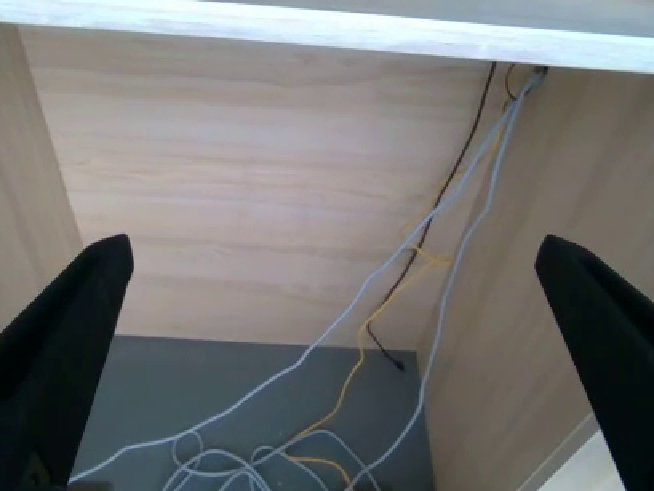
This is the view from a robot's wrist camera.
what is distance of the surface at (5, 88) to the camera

77.0cm

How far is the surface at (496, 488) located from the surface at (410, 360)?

47.0cm

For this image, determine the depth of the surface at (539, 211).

79.0cm

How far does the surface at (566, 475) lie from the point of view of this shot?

70.6cm

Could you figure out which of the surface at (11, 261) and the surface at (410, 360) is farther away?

the surface at (410, 360)

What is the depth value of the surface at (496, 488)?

85.5cm

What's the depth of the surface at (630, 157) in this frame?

61.0cm

